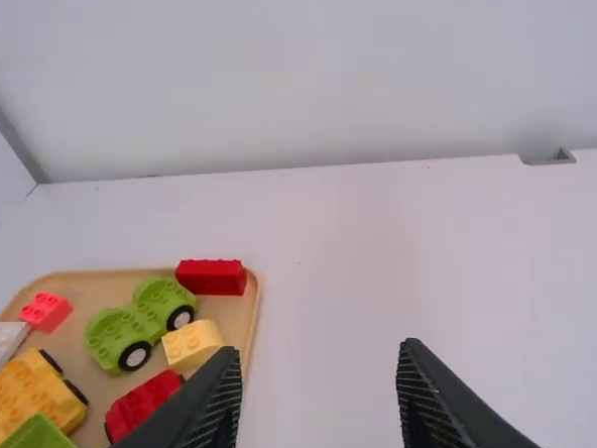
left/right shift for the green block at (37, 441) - left by 8 inches
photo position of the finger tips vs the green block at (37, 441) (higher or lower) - higher
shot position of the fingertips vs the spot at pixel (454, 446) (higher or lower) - higher
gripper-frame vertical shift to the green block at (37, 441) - down by 7 inches
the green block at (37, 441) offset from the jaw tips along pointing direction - 4 inches
